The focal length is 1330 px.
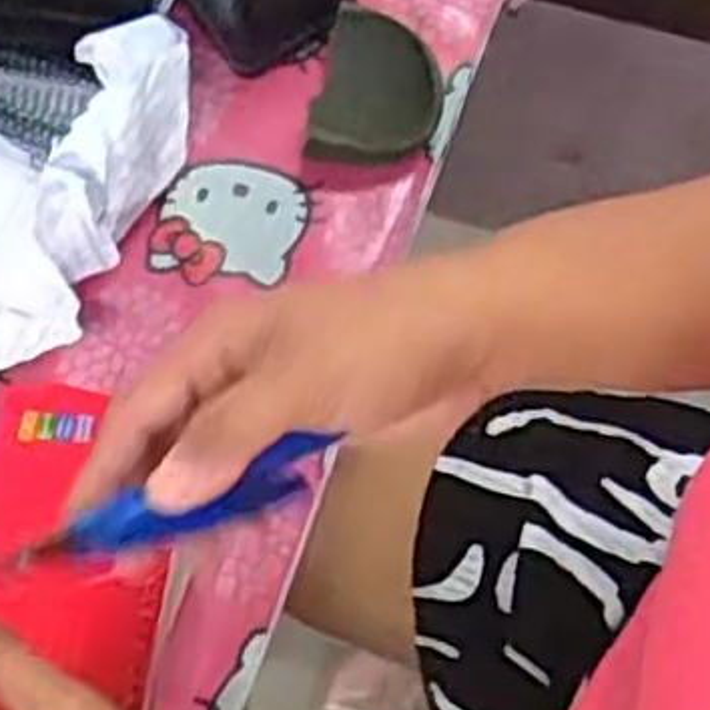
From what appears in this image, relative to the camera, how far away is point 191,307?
2.198ft

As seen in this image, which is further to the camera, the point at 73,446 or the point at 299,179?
the point at 299,179

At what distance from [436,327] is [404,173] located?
0.291 metres

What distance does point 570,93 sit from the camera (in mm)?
1542

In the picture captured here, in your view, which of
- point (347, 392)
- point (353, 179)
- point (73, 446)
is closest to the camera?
point (347, 392)

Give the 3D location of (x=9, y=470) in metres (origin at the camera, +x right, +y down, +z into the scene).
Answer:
(-0.140, 0.047, 0.540)

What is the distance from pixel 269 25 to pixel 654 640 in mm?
436

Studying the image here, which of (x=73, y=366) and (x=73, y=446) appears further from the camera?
(x=73, y=366)

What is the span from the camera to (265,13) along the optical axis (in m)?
0.709

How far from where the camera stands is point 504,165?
64.24 inches

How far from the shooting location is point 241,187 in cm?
69.4

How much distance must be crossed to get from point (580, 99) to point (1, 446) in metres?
1.131

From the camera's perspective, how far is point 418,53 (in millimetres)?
684

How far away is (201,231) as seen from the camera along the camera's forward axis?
2.257 feet

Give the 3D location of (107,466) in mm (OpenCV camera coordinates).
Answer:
(-79, 35, 425)

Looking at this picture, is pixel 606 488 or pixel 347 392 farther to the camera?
pixel 606 488

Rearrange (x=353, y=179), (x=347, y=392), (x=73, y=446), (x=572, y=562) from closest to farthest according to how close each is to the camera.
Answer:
(x=347, y=392) → (x=73, y=446) → (x=572, y=562) → (x=353, y=179)

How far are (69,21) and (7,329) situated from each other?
0.196 meters

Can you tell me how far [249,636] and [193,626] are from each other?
0.089 ft

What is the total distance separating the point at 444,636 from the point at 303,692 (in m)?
0.127

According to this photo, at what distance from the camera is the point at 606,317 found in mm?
420

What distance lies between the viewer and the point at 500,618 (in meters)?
0.643

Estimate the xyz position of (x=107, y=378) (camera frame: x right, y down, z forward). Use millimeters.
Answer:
(-122, 11, 655)
